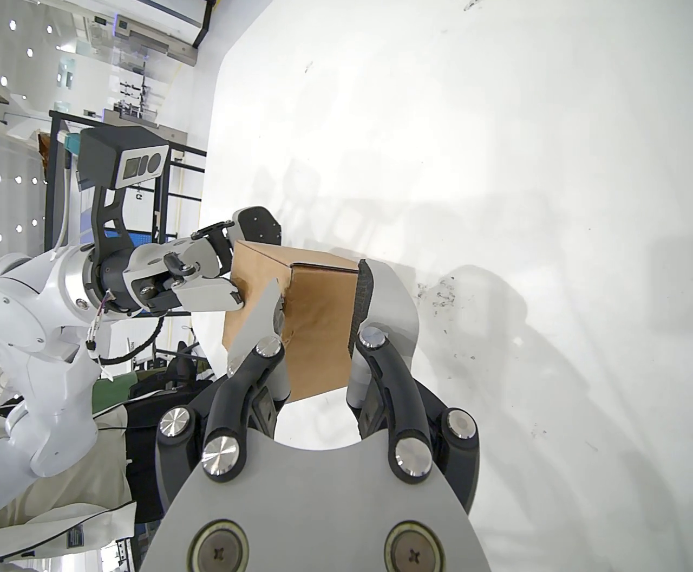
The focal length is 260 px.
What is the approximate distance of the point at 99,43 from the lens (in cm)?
317.6

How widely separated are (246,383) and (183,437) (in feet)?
0.063

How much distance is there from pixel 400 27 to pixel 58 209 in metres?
1.243

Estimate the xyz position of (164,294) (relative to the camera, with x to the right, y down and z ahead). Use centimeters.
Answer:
(-12.6, 0.9, 20.3)

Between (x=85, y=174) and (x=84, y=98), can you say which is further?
(x=84, y=98)

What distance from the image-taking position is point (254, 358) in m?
0.086

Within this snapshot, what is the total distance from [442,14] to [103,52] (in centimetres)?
530.0

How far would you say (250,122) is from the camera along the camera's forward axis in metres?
0.382

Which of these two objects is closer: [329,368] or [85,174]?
[329,368]

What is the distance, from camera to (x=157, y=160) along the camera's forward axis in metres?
0.216

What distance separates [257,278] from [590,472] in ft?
0.584

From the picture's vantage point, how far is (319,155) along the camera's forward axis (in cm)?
24.3

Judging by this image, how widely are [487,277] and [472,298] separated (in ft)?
0.043

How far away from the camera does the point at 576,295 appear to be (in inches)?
3.84

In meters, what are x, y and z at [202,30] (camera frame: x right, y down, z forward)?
(-1.561, -3.198, 3.110)

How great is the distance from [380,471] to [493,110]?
0.161 meters

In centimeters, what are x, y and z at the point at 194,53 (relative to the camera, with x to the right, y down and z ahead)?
(-176.5, -305.9, 332.4)

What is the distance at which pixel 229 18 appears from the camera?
250.4 cm

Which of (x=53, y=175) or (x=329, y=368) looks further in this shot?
(x=53, y=175)

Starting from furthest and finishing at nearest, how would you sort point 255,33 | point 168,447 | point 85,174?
point 255,33 > point 85,174 > point 168,447

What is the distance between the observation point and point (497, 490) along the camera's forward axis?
11.7 cm

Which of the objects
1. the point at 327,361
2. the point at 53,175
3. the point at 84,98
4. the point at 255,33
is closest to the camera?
the point at 327,361

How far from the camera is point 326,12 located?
0.238m
